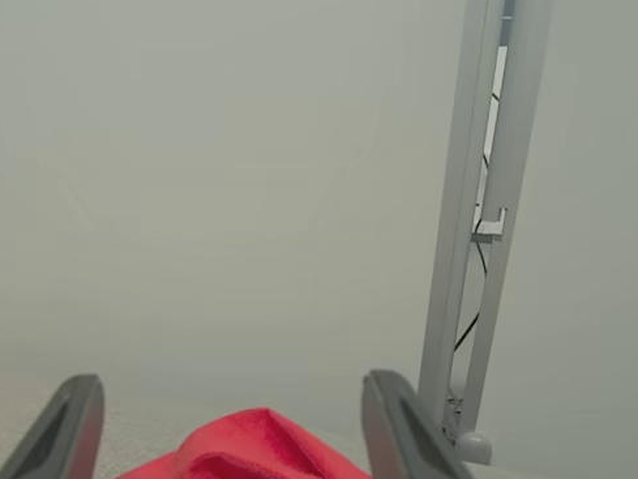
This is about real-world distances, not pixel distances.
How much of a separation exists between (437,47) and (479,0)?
54 mm

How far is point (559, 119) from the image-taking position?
2.189 feet

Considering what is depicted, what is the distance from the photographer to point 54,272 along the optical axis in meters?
0.786

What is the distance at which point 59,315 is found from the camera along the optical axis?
0.795 meters

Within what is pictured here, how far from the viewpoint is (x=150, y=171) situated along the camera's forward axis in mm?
741

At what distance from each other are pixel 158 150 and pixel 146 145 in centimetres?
1.5

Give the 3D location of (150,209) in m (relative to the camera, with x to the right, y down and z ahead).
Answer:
(-0.198, -0.036, 0.748)

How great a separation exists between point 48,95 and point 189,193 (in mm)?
207

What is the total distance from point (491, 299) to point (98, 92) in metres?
0.491

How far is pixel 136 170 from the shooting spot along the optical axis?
29.31 inches

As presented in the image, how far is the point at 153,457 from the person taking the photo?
398mm

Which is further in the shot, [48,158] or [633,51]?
[48,158]

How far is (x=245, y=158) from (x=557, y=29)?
0.320 meters

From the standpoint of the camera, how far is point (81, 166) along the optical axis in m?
0.757

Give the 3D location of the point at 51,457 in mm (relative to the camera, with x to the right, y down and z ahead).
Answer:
(-38, 31, 85)

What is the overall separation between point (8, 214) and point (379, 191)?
0.462 meters

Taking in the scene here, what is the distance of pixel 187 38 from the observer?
2.339ft

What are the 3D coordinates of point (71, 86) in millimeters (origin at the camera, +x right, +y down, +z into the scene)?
(-288, -178, 744)

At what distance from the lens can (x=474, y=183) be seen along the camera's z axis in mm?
691
